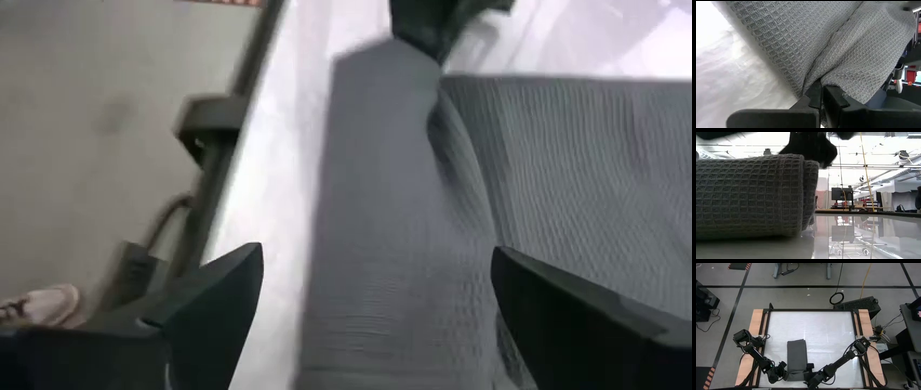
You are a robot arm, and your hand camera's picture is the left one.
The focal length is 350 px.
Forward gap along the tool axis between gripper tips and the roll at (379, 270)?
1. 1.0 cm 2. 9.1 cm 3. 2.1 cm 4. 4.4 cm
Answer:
4
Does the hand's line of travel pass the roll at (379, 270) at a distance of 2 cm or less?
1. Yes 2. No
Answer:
2
